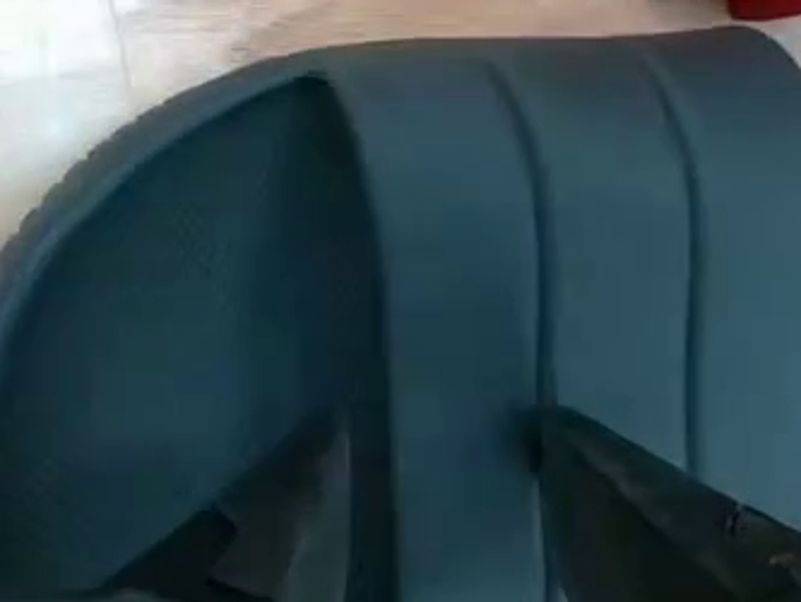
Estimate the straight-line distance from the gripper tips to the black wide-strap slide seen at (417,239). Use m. Roughly 0.027 m.
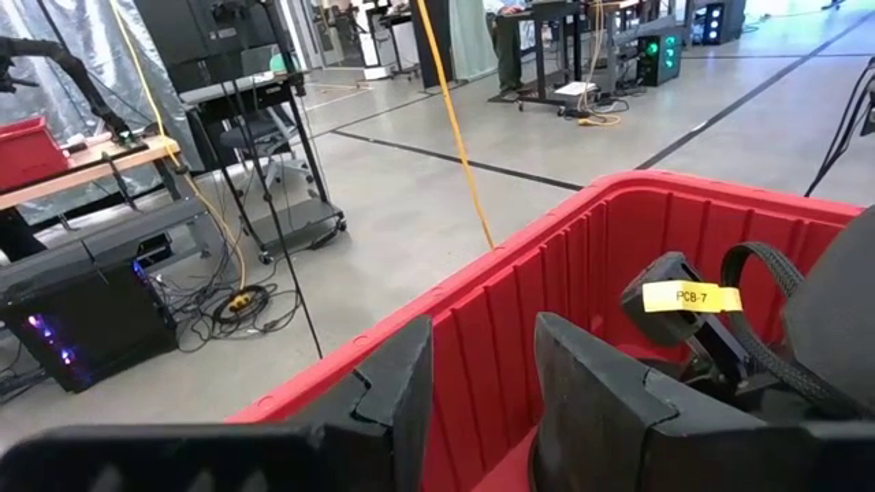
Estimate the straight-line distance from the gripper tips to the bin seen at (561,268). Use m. Roughly 0.288 m.
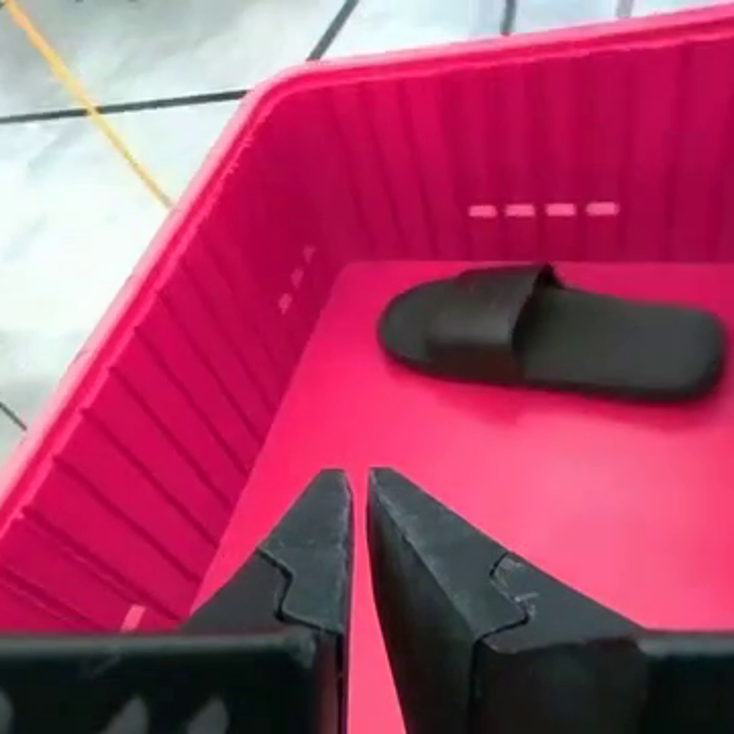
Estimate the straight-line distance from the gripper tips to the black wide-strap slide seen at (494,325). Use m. Roughly 0.413 m.
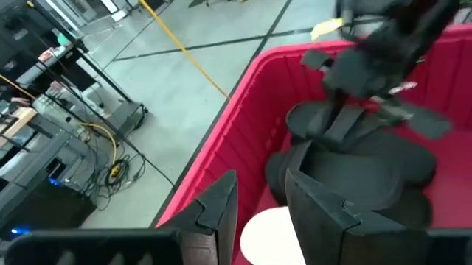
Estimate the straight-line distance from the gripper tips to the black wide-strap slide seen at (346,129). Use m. Roughly 0.323 m.
